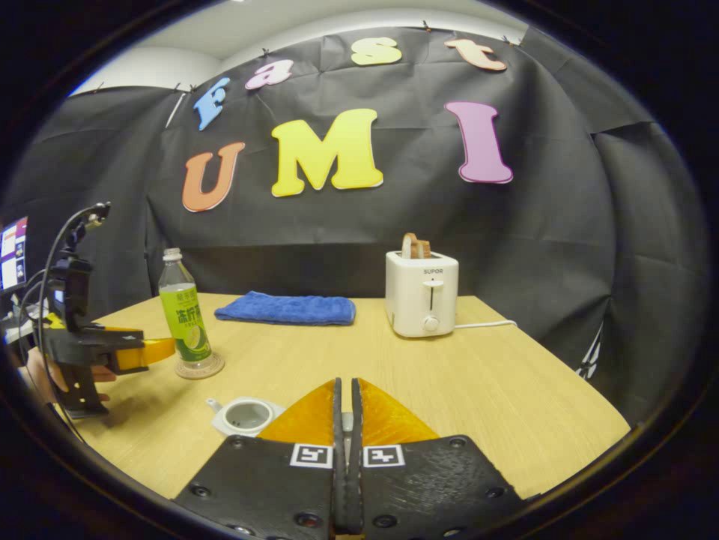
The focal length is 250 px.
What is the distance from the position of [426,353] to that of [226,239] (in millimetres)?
729

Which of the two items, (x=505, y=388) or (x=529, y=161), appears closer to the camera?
(x=505, y=388)

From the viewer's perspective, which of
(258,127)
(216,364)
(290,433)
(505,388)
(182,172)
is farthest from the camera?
(182,172)

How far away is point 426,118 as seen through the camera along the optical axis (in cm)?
54.6

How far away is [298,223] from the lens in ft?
2.245

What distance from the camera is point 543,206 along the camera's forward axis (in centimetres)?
49.3

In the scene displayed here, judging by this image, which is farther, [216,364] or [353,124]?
[353,124]

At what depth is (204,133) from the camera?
71.0cm

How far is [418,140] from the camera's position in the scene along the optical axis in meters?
0.565

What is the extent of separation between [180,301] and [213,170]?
735 millimetres

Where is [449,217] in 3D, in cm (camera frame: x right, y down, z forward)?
(23.8, -16.0, 58.8)

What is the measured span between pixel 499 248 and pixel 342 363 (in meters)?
0.528

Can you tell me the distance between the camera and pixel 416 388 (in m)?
0.279

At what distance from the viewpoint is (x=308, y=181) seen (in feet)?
2.180

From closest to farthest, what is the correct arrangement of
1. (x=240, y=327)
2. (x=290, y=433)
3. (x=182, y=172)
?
(x=290, y=433), (x=240, y=327), (x=182, y=172)

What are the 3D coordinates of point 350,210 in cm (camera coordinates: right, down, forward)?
(-2.3, -19.0, 65.0)

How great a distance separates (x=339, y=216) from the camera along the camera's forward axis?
25.93 inches

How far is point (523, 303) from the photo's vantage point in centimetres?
56.7

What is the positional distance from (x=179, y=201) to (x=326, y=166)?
2.174 feet

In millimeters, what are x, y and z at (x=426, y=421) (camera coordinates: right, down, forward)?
(78, 192, 210)

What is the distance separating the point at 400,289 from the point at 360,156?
45.2 centimetres

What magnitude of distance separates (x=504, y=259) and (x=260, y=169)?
0.825m

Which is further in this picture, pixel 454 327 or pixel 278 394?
pixel 454 327
